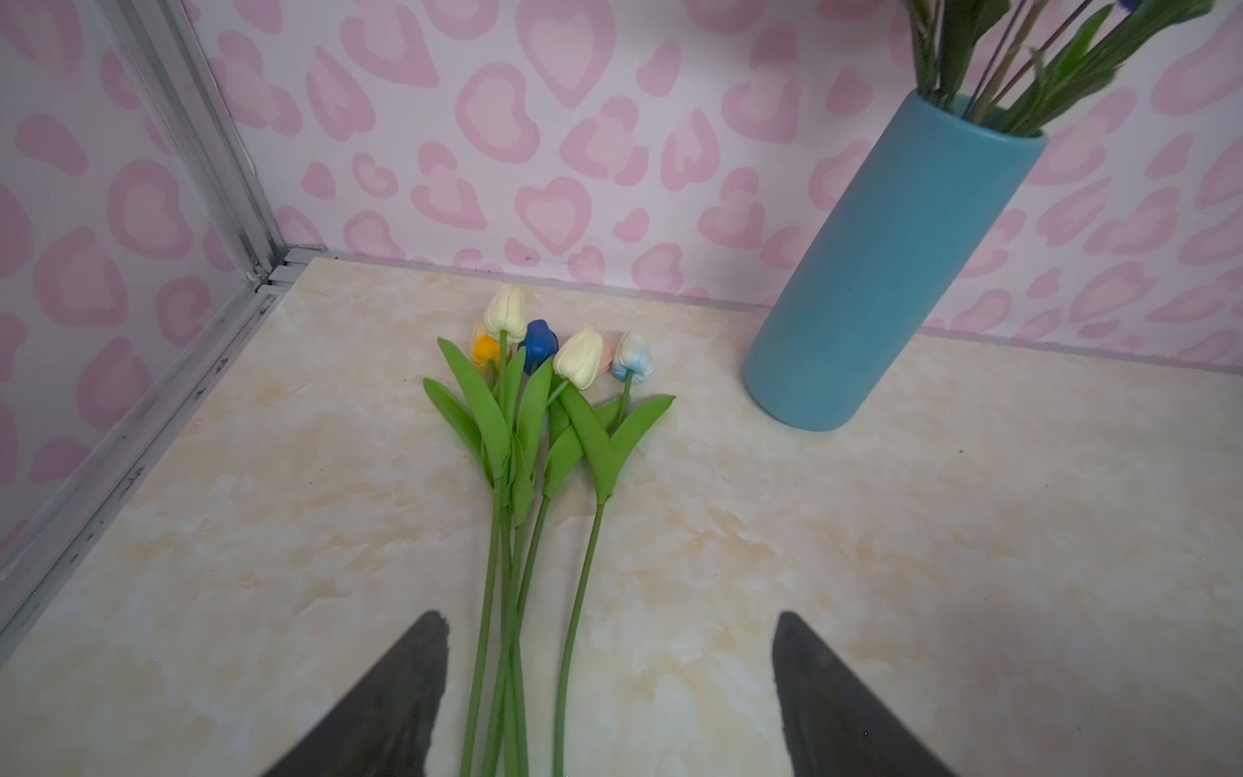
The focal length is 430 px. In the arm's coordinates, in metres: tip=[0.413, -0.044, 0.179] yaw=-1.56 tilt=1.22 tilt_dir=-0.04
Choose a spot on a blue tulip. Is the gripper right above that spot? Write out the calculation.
Blue tulip: at (541, 341)
Going straight down, the gripper lands at: (554, 742)
Offset right in the picture ~ -0.029 m
Offset up in the picture ~ 0.230 m
Picture right, in the arm's axes = (cos(yaw), sin(yaw)) = (cos(-1.56), sin(-1.56)) = (0.011, -1.000)
Picture up, in the arm's axes = (-sin(yaw), cos(yaw)) = (1.000, 0.011)
Move = offset right * picture right + offset up * picture up = -0.029 * (0.011, -1.000) + 0.230 * (1.000, 0.011) = (0.230, 0.032) m
Goal = tip + move = (0.413, -0.044) + (0.230, 0.032) = (0.643, -0.012) m
Length of the move = sqrt(0.230**2 + 0.032**2) = 0.232 m
Lined up (within 0.02 m)? 0.232 >= 0.02, so no
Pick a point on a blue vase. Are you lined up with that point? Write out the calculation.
Blue vase: at (926, 198)
Going straight down, the gripper lands at: (554, 742)
Offset right in the picture ~ 0.176 m
Offset up in the picture ~ 0.203 m
Picture right, in the arm's axes = (cos(yaw), sin(yaw)) = (cos(-1.56), sin(-1.56)) = (0.011, -1.000)
Picture up, in the arm's axes = (-sin(yaw), cos(yaw)) = (1.000, 0.011)
Move = offset right * picture right + offset up * picture up = 0.176 * (0.011, -1.000) + 0.203 * (1.000, 0.011) = (0.205, -0.174) m
Goal = tip + move = (0.413, -0.044) + (0.205, -0.174) = (0.618, -0.218) m
Length of the move = sqrt(0.205**2 + (-0.174)**2) = 0.269 m
Lined up (within 0.02 m)? 0.269 >= 0.02, so no
